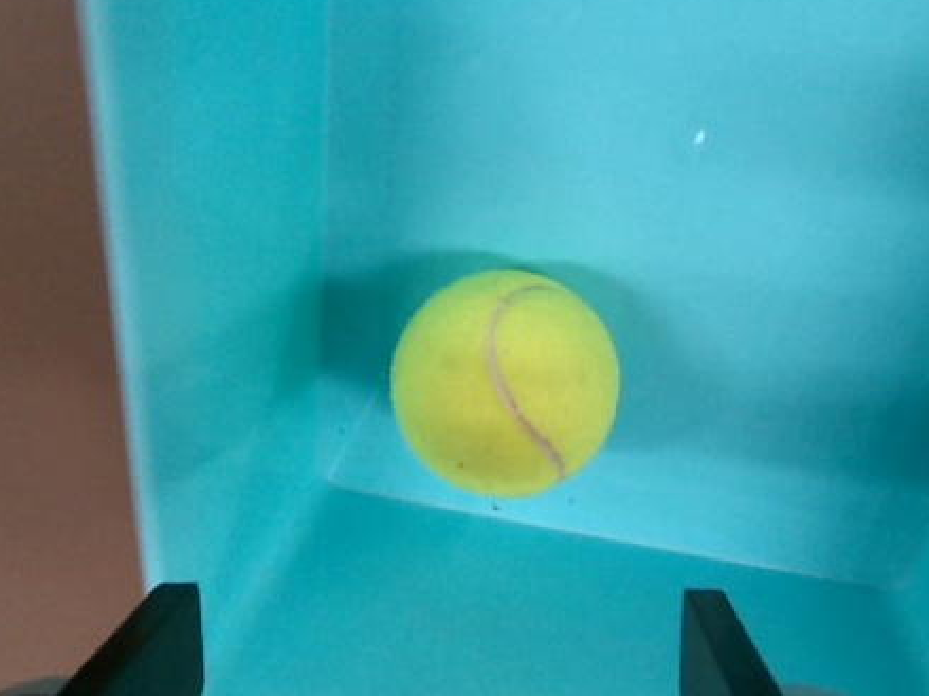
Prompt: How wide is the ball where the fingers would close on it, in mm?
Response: 60 millimeters.

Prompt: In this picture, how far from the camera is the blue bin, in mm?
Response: 222 millimeters.

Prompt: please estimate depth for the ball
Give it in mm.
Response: 204 millimeters.

